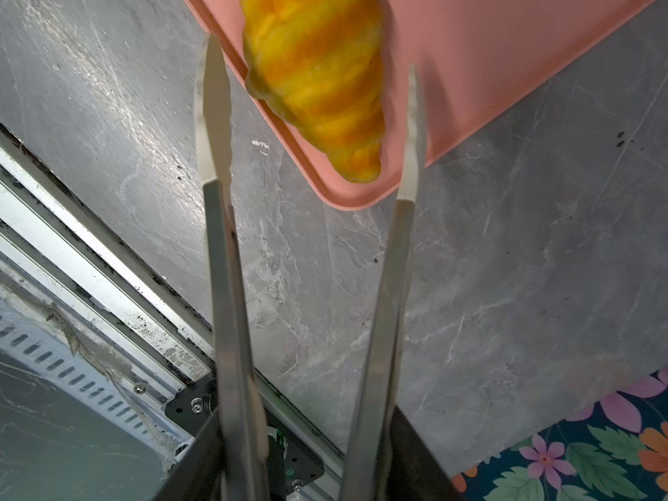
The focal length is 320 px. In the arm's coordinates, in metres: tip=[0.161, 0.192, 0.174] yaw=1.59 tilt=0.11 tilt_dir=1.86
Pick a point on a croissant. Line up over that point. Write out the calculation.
Croissant: pixel (313, 29)
Going straight down, the gripper lands at: (277, 213)
Gap right in the image: about 0.019 m
Gap up in the image: about 0.108 m
Image right, in the arm's axes = (cos(yaw), sin(yaw)) = (cos(1.59), sin(1.59)) = (-0.019, 1.000)
Image up, in the arm's axes = (-sin(yaw), cos(yaw)) = (-1.000, -0.019)
Move = gap right * image right + gap up * image up = 0.019 * (-0.019, 1.000) + 0.108 * (-1.000, -0.019) = (-0.108, 0.017) m
Goal = tip + move = (0.161, 0.192) + (-0.108, 0.017) = (0.053, 0.209) m
Length of the move = sqrt((-0.108)^2 + 0.017^2) = 0.109 m
Lined up before moving (within 0.02 m)? 0.109 >= 0.02, so no
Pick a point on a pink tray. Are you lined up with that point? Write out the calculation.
Pink tray: pixel (489, 29)
Going straight down, the gripper lands at: (277, 213)
Gap right in the image: about 0.140 m
Gap up in the image: about 0.115 m
Image right, in the arm's axes = (cos(yaw), sin(yaw)) = (cos(1.59), sin(1.59)) = (-0.019, 1.000)
Image up, in the arm's axes = (-sin(yaw), cos(yaw)) = (-1.000, -0.019)
Move = gap right * image right + gap up * image up = 0.140 * (-0.019, 1.000) + 0.115 * (-1.000, -0.019) = (-0.118, 0.138) m
Goal = tip + move = (0.161, 0.192) + (-0.118, 0.138) = (0.043, 0.330) m
Length of the move = sqrt((-0.118)^2 + 0.138^2) = 0.182 m
Lined up (within 0.02 m)? 0.182 >= 0.02, so no
